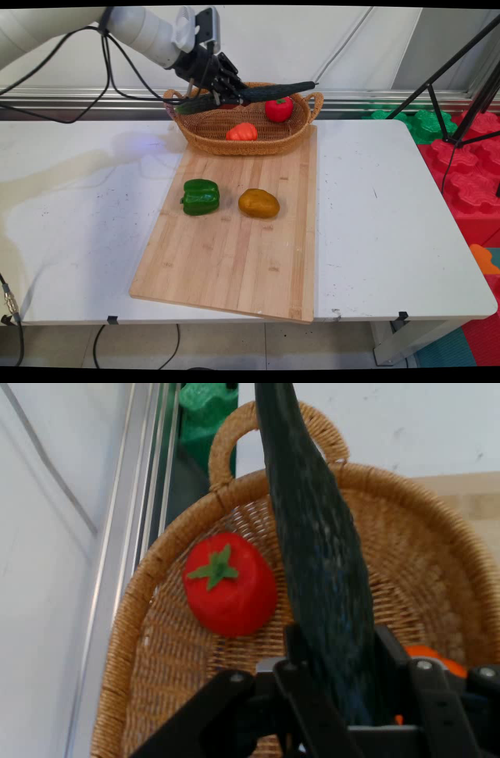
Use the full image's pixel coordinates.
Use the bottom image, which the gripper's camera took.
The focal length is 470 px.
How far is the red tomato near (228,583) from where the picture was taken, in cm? Roughly 34 centimeters.
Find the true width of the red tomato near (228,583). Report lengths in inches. Roughly 3 inches.
